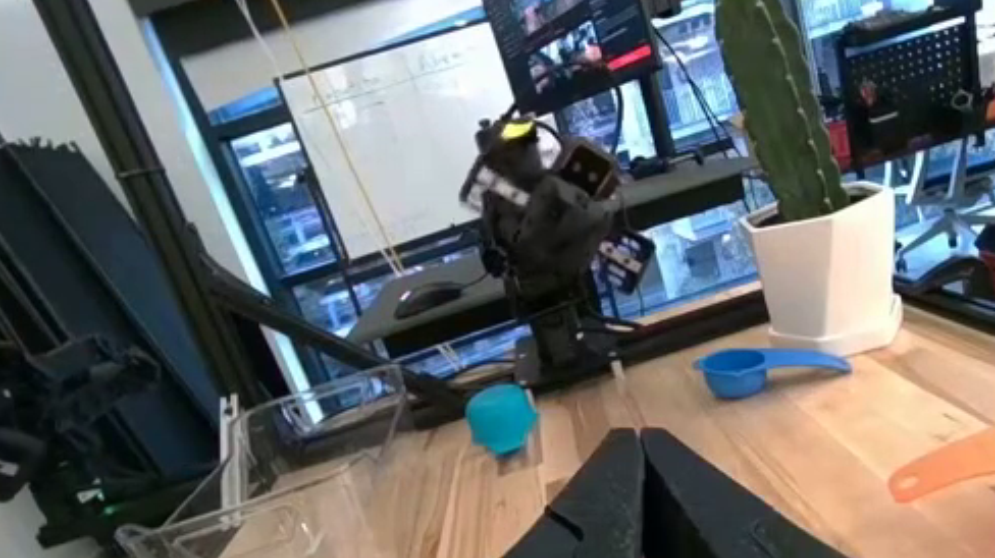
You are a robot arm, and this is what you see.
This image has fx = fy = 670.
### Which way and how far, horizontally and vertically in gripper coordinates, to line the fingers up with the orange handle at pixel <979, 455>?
201 mm to the right and 122 mm down

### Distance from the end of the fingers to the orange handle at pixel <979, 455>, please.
315 mm

